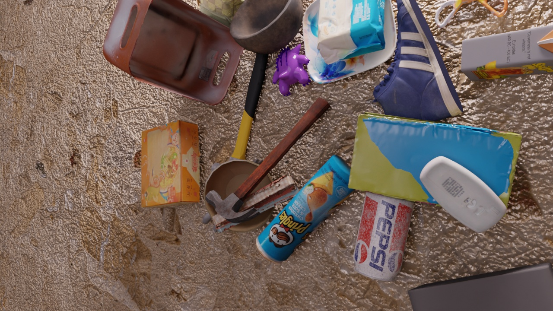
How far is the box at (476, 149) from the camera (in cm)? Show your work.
Edge pixels: (353, 151), (514, 173)
Real span across the line of sight ≈ 24.2 cm
Span in the image = √((514 - 353)² + (173 - 151)²) = 162 px
Focal length ≈ 400 px
Distance = focal length · real span / span in the image = 400 · 24.2 / 162 = 59.8 cm
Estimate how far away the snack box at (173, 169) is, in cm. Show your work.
Edge pixels: (170, 122), (170, 205)
Real span across the line of sight ≈ 20.5 cm
Span in the image = 205 - 122 = 83 px
Distance = focal length · real span / span in the image = 400 · 20.5 / 83 = 98.8 cm
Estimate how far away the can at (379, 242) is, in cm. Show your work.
Edge pixels: (390, 197), (374, 279)
Real span across the line of sight ≈ 13.8 cm
Span in the image = √((390 - 374)² + (279 - 197)²) = 84 px
Distance = focal length · real span / span in the image = 400 · 13.8 / 84 = 65.7 cm
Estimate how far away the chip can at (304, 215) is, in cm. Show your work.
Edge pixels: (349, 166), (263, 255)
Real span across the line of sight ≈ 23.0 cm
Span in the image = √((349 - 263)² + (255 - 166)²) = 124 px
Distance = focal length · real span / span in the image = 400 · 23.0 / 124 = 74.2 cm
